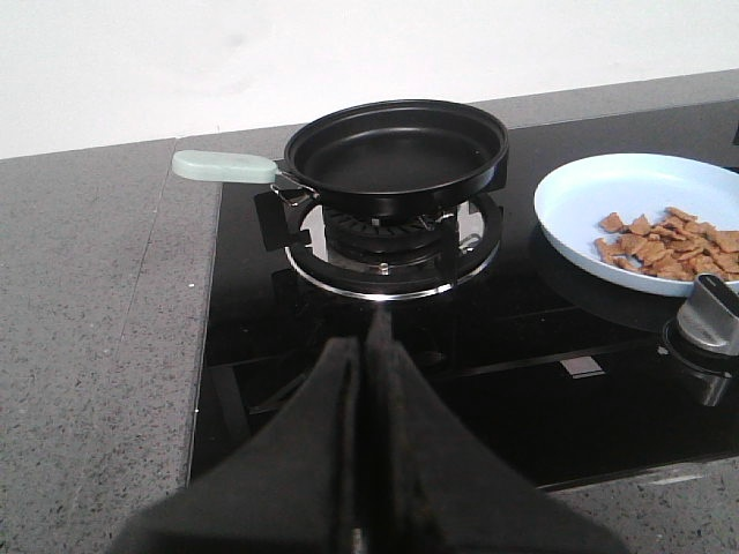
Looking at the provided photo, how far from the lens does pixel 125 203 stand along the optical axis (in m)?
0.557

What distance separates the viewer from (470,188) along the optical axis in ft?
1.222

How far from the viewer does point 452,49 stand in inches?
26.50

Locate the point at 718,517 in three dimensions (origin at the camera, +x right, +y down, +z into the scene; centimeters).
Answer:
(16.4, 12.5, 26.7)

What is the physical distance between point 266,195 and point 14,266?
0.787 ft

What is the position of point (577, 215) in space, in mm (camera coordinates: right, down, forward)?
(170, -30, 465)

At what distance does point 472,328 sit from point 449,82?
1.353 feet

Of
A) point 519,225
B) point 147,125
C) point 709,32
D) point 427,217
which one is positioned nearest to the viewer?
point 427,217

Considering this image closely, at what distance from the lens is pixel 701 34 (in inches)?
28.22

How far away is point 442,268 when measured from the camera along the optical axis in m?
0.406

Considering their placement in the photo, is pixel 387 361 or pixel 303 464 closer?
pixel 303 464

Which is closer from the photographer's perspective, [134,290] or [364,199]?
[364,199]

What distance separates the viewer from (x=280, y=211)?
16.60 inches

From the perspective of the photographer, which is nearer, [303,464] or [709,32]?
[303,464]

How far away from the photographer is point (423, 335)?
1.226 ft

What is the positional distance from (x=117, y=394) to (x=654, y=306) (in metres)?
0.353

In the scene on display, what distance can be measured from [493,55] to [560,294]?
39.3 cm

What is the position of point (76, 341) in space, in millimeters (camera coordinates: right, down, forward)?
(-206, 63, 400)

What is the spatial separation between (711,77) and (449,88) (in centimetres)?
33.4

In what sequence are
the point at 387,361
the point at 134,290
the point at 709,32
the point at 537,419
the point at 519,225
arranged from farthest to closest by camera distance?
the point at 709,32 > the point at 519,225 > the point at 134,290 > the point at 537,419 > the point at 387,361

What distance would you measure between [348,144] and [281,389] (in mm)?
222

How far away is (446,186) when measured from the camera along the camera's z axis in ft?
1.170

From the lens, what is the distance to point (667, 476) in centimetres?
28.5
